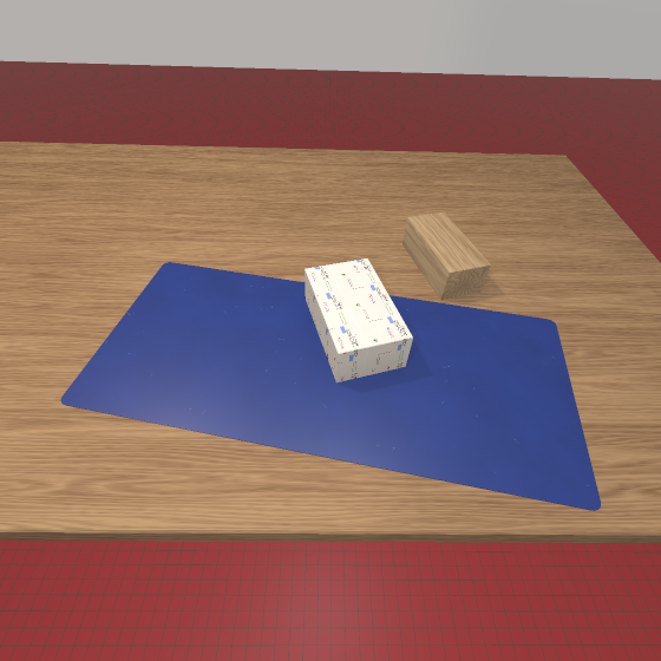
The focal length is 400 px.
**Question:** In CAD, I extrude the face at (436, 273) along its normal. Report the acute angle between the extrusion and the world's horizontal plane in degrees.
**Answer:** 0°.

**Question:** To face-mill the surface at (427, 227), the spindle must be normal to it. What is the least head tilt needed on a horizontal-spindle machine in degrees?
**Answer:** 90°.

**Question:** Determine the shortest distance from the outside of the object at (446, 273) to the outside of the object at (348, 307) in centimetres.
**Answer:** 9.6 cm.

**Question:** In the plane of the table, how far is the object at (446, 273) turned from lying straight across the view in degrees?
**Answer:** 73°.

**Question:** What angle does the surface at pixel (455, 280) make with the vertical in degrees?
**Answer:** 0°.

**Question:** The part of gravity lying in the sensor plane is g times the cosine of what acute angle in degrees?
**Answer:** 48°.

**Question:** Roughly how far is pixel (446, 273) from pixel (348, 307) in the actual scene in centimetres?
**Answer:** 15.5 cm.

